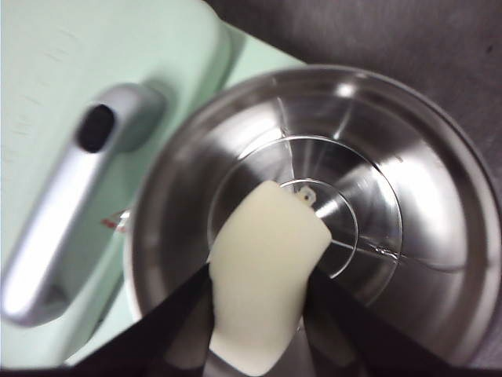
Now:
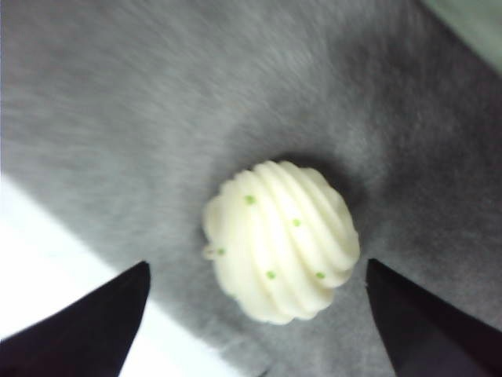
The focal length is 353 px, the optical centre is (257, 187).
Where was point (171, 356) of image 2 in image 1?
out of view
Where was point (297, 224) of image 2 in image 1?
out of view
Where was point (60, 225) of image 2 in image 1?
out of view
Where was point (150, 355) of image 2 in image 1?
out of view
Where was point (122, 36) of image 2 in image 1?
out of view
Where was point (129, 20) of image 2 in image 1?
out of view
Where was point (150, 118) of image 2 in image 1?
out of view
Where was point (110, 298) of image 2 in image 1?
on the gripper
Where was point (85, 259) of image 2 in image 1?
out of view
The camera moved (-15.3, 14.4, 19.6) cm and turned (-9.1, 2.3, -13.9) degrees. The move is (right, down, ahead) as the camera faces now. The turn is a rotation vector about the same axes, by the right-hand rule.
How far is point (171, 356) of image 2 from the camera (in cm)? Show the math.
In image 1: out of view, so can't triangulate
Depth by eye ≈ 15.7 cm
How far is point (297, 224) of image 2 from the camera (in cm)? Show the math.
In image 1: out of view, so can't triangulate
Depth by eye ≈ 11.3 cm
